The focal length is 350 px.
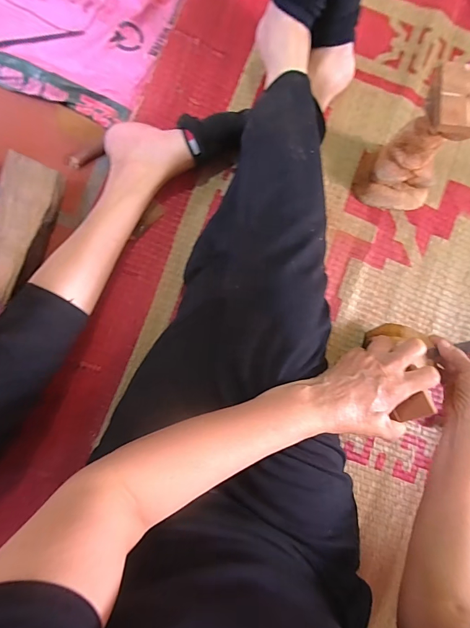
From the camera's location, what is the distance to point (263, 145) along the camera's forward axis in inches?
16.52

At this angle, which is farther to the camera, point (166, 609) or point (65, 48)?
point (65, 48)

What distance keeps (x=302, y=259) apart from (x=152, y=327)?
26.1 cm

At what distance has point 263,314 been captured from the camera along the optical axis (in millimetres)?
363

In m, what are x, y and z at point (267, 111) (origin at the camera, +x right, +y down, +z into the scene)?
(0.040, -0.243, 0.438)

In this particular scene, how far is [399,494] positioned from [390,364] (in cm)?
30.9

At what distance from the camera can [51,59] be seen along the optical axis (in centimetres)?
53.5

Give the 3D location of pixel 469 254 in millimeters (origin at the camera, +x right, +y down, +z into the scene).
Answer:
(391, -98, 572)

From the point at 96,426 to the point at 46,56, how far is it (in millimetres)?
534

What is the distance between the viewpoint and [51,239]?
20.77 inches

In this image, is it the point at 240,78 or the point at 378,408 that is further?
the point at 240,78

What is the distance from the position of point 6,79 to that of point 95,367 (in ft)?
1.40

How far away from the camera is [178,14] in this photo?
0.56 metres

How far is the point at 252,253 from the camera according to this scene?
392mm

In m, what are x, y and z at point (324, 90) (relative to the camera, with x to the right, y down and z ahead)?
(0.128, -0.315, 0.510)

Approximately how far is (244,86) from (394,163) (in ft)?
0.85

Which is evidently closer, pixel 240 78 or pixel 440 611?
pixel 440 611

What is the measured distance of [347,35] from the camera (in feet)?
1.60

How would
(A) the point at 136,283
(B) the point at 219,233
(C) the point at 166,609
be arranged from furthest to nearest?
1. (A) the point at 136,283
2. (B) the point at 219,233
3. (C) the point at 166,609

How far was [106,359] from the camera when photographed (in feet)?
1.70

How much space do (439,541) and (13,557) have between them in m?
0.39

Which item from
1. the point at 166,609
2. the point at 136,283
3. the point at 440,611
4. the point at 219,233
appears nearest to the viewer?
the point at 166,609

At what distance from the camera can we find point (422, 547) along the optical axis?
0.35m
